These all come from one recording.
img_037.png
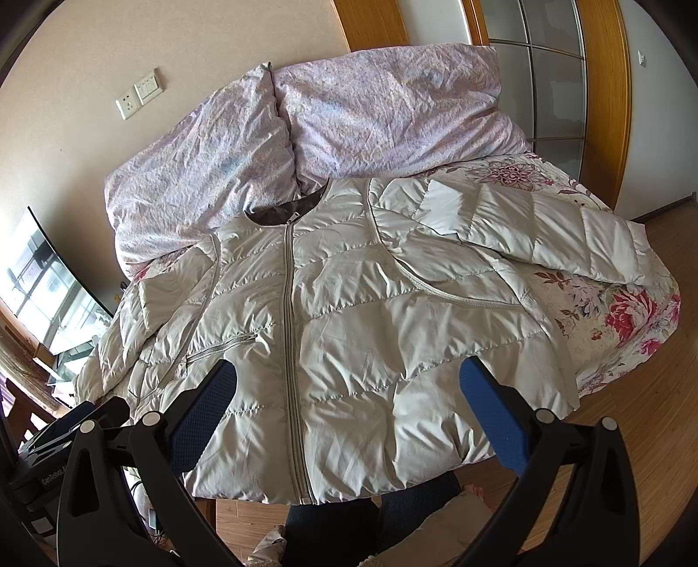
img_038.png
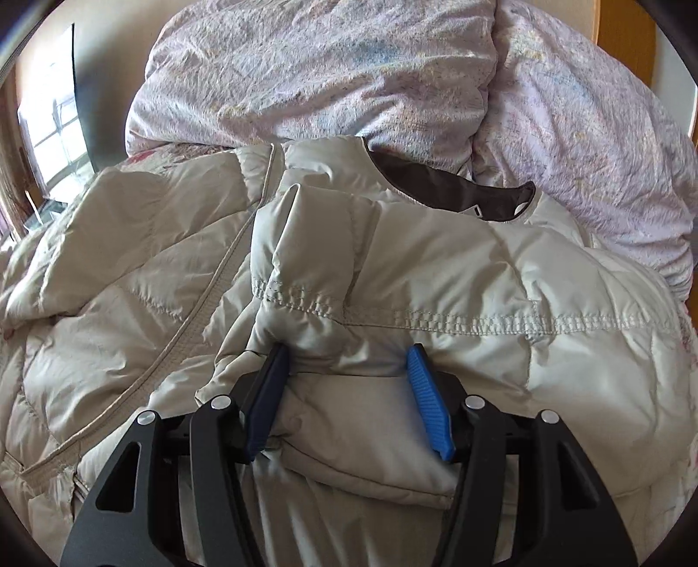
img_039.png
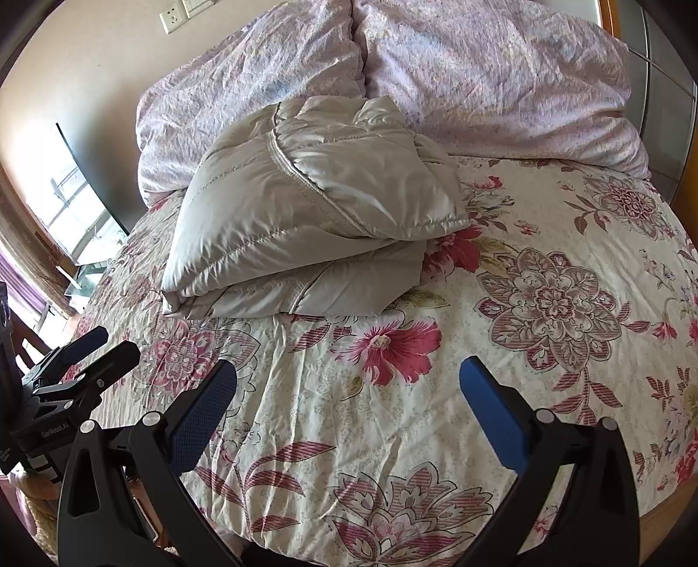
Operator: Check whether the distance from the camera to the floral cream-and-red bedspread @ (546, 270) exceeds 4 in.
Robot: Yes.
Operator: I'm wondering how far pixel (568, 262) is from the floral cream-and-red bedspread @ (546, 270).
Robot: Around 1.4 in.
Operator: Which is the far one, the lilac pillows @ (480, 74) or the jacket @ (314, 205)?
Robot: The lilac pillows.
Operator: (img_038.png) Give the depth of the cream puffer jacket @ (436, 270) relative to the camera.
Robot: Around 4.9 in.
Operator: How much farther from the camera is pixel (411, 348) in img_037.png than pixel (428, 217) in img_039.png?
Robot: 2.8 in.
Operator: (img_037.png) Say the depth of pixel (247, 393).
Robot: Around 9.7 in.
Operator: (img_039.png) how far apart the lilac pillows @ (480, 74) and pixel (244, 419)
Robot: Around 20.2 in.
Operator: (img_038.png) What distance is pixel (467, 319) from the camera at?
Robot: Around 4.6 in.
